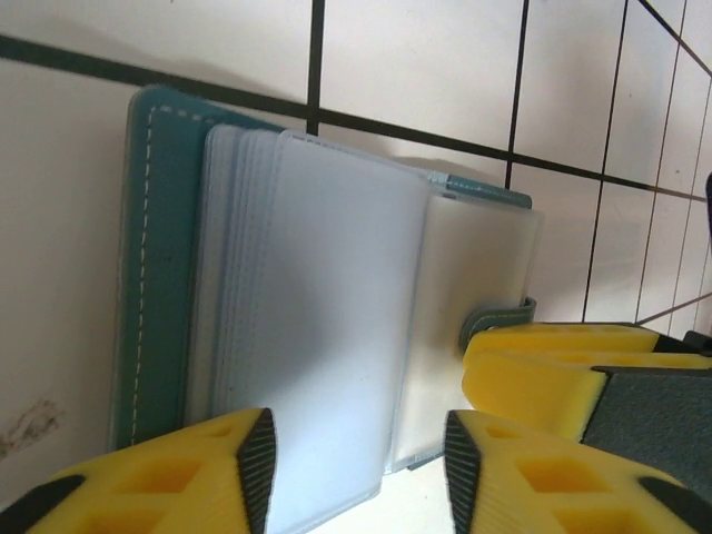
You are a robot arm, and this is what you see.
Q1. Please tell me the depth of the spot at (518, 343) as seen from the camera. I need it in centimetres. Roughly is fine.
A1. 15

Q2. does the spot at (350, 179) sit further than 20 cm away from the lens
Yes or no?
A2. no

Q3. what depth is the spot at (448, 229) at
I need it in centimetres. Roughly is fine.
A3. 14

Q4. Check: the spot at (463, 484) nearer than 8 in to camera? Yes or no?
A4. yes

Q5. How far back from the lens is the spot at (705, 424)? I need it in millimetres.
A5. 102

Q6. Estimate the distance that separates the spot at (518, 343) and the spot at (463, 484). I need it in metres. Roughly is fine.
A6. 0.07

